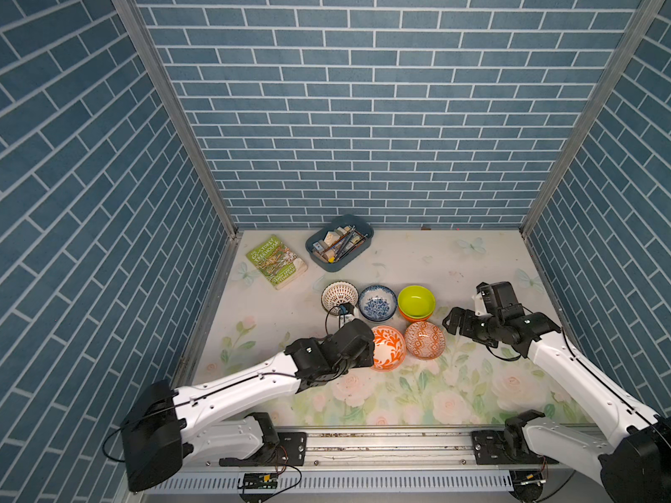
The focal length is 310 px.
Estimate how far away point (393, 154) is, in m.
1.01
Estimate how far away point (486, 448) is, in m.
0.75
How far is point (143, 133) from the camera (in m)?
0.78
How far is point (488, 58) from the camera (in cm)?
80.5
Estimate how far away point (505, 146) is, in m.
1.00
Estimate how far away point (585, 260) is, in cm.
93.7
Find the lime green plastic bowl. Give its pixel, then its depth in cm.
(416, 302), 98.5 cm
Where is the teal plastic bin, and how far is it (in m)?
(346, 241), 1.160 m
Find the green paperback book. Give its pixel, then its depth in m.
(280, 266), 1.077 m
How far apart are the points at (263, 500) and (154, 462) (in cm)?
41.2
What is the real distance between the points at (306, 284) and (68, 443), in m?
0.65
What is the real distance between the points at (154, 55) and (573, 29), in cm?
104.4
